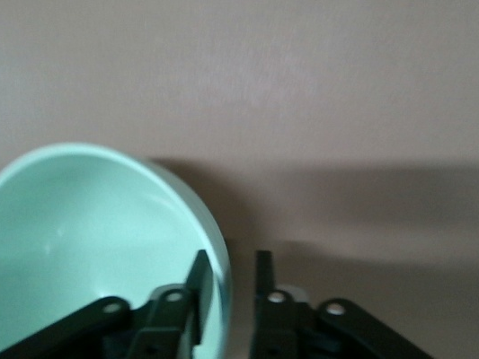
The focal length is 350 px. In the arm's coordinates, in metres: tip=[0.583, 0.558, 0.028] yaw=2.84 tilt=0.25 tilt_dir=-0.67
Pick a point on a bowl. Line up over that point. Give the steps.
Bowl: at (77, 234)
Where the gripper would land: (235, 271)
Offset right in the picture: about -0.106 m
Offset up in the picture: about 0.006 m
Picture right, in the arm's axes = (cos(yaw), sin(yaw)) = (cos(2.84), sin(2.84)) = (-0.955, 0.297)
Picture up, in the arm's axes = (-sin(yaw), cos(yaw)) = (-0.297, -0.955)
Move = offset right * picture right + offset up * picture up = -0.106 * (-0.955, 0.297) + 0.006 * (-0.297, -0.955) = (0.099, -0.037) m
Goal = tip + move = (0.583, 0.558) + (0.099, -0.037) = (0.682, 0.521) m
Distance to move = sqrt(0.099^2 + (-0.037)^2) = 0.106 m
Lined up to begin with (within 0.02 m)? 0.106 >= 0.02, so no
